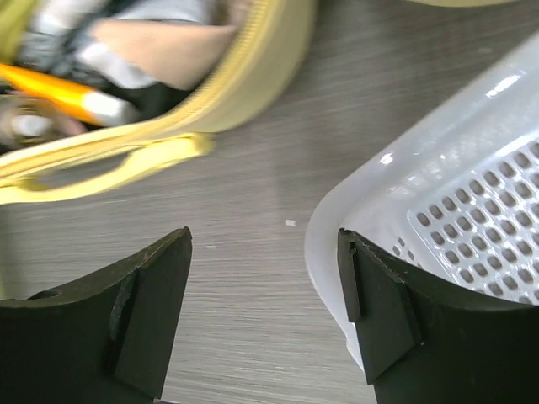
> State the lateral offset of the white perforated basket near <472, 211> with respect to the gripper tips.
13.4cm to the right to line up with the white perforated basket near <472, 211>.
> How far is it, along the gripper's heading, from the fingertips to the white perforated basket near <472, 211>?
Looks like 5.1cm.
